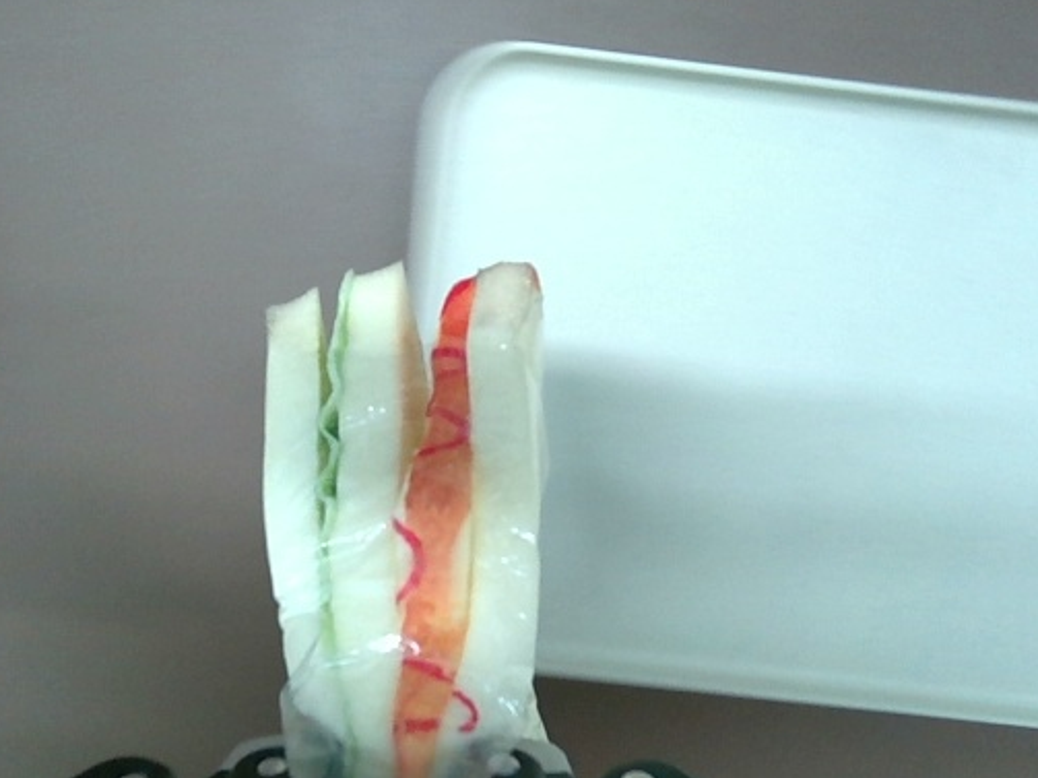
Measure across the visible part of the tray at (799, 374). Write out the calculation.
Real size: about 27.3 cm
Edge pixels: (744, 696), (812, 79)
Size in pixels = sqrt((812 - 744)^2 + (696 - 79)^2) = 621 px
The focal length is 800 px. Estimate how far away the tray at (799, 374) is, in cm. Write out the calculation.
Distance = focal length * real size / size in pixels = 800 * 27.3 / 621 = 35.2 cm
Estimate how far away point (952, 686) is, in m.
0.379
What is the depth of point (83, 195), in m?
0.331
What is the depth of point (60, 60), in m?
0.317
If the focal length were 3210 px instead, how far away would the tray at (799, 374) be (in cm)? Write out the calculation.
Distance = focal length * real size / size in pixels = 3210 * 27.3 / 621 = 141.1 cm
